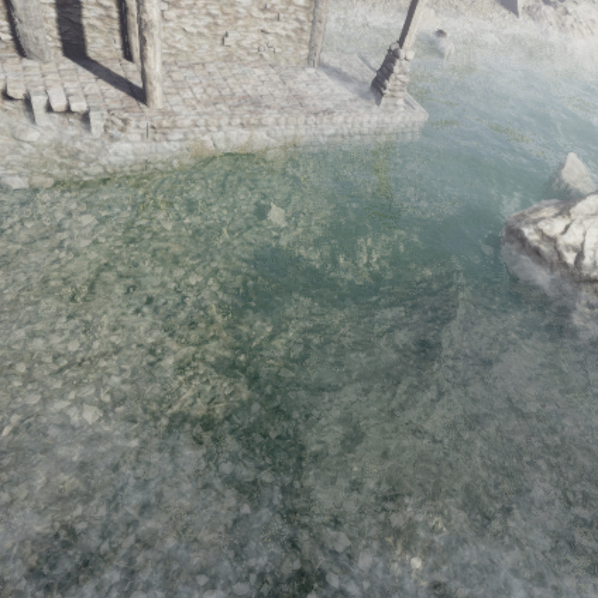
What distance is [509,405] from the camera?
819 centimetres

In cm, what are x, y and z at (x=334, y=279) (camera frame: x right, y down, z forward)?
(81, -43, 960)

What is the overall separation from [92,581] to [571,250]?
1003cm

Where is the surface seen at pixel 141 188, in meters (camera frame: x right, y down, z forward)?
(-3.41, -2.48, 10.29)

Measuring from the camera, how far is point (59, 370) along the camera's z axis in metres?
7.61

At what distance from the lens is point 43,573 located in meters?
5.98

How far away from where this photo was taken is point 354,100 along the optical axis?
1257 centimetres

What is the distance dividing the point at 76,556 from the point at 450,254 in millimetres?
8924

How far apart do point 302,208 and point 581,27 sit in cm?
1917

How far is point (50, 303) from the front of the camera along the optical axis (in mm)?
8303

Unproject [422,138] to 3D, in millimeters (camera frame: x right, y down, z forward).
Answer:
(3881, -5015, 13459)

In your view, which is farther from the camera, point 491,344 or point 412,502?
point 491,344

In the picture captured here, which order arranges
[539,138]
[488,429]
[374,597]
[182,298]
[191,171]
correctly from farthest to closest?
[539,138]
[191,171]
[182,298]
[488,429]
[374,597]

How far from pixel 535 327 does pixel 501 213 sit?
3685 mm

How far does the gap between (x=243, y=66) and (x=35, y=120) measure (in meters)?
5.37

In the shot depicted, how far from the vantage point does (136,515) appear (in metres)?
6.46

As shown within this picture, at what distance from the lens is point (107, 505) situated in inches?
256

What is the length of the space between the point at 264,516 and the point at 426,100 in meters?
13.7

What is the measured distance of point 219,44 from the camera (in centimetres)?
1196

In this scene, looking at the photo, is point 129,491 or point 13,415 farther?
point 13,415

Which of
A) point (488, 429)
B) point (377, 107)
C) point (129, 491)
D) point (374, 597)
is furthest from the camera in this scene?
point (377, 107)

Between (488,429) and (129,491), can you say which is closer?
(129,491)

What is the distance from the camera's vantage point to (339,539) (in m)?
6.48
